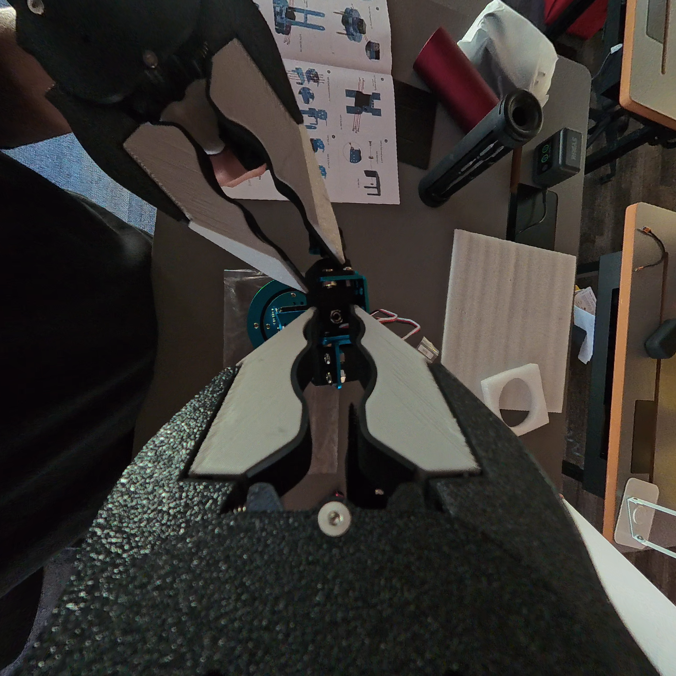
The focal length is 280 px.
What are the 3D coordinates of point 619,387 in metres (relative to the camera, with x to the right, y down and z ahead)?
(0.974, 0.170, 0.981)

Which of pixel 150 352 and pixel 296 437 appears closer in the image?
pixel 296 437

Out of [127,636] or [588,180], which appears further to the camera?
[588,180]

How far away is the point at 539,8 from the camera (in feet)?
6.21

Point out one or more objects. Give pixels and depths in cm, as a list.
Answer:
- foam square (515,398): 53.5 cm
- white foam sheet (508,314): 52.9 cm
- open booklet (358,110): 45.2 cm

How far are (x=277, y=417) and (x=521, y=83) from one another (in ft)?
2.27

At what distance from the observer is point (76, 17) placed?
11.1cm

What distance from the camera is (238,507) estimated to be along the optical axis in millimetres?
62

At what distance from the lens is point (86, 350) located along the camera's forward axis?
0.887 feet

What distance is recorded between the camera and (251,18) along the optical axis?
0.12 metres

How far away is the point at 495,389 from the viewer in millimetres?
504

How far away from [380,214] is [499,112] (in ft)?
0.63

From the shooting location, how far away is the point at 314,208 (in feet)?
0.44

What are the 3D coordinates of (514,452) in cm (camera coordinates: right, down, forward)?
(4.2, 2.7, 6.7)

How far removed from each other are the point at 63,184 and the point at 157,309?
4.699 ft

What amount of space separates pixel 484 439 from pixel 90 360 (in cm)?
34.4

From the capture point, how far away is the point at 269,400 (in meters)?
0.08

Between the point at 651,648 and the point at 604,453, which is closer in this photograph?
the point at 651,648
